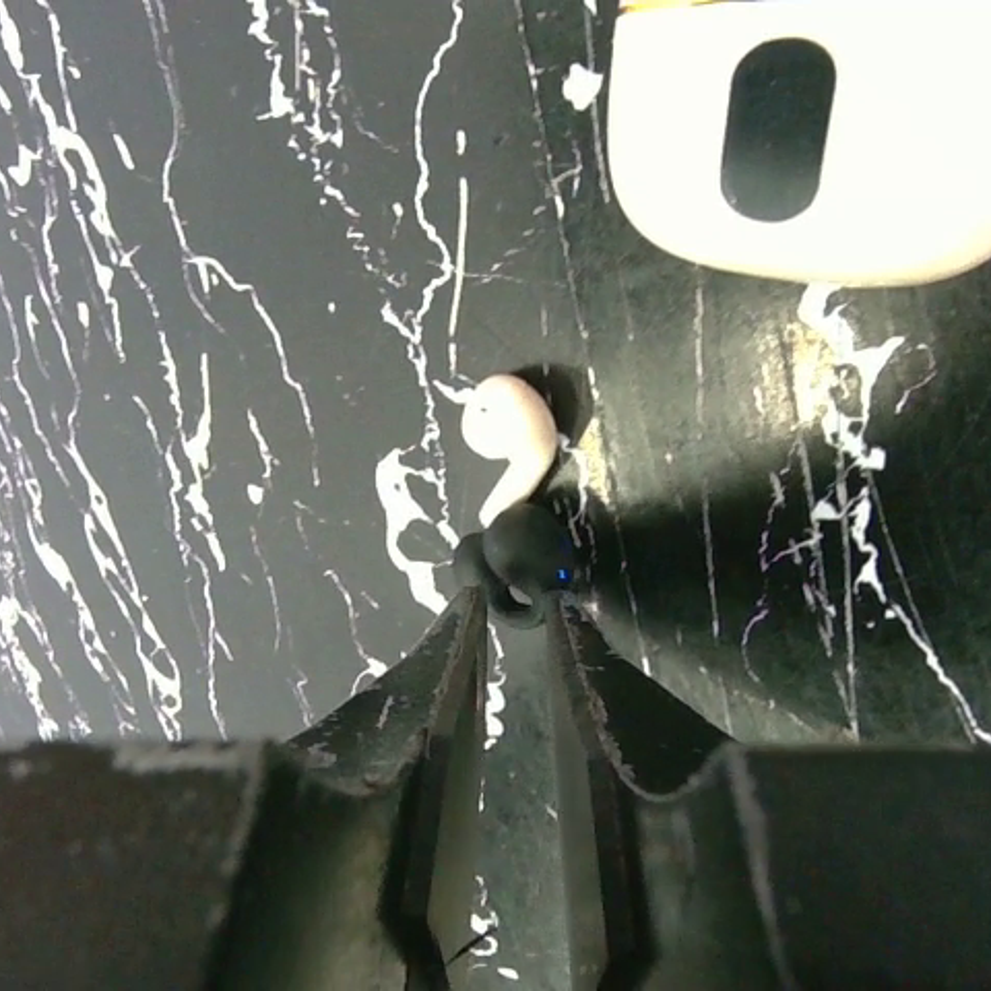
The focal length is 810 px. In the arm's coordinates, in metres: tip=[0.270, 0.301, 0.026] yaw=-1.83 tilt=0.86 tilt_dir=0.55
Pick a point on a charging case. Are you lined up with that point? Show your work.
Charging case: pixel (847, 143)
Going straight down, the gripper lands at: (526, 602)
Offset right in the picture: about 0.056 m
Offset up in the picture: about 0.075 m
Picture right, in the arm's axes = (cos(yaw), sin(yaw)) = (cos(-1.83), sin(-1.83)) = (-0.256, -0.967)
Picture up, in the arm's axes = (-sin(yaw), cos(yaw)) = (0.967, -0.256)
Move = offset right * picture right + offset up * picture up = 0.056 * (-0.256, -0.967) + 0.075 * (0.967, -0.256) = (0.058, -0.073) m
Goal = tip + move = (0.270, 0.301) + (0.058, -0.073) = (0.328, 0.228) m
Length of the move = sqrt(0.058^2 + (-0.073)^2) = 0.093 m
Lined up (within 0.02 m)? 0.093 >= 0.02, so no
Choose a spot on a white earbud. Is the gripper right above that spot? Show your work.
White earbud: pixel (506, 424)
Going straight down, the gripper lands at: (526, 602)
Offset right in the picture: about -0.004 m
Offset up in the picture: about 0.033 m
Picture right, in the arm's axes = (cos(yaw), sin(yaw)) = (cos(-1.83), sin(-1.83)) = (-0.256, -0.967)
Picture up, in the arm's axes = (-sin(yaw), cos(yaw)) = (0.967, -0.256)
Move = offset right * picture right + offset up * picture up = -0.004 * (-0.256, -0.967) + 0.033 * (0.967, -0.256) = (0.033, -0.005) m
Goal = tip + move = (0.270, 0.301) + (0.033, -0.005) = (0.303, 0.296) m
Length of the move = sqrt(0.033^2 + (-0.005)^2) = 0.033 m
Lined up (within 0.02 m)? 0.033 >= 0.02, so no
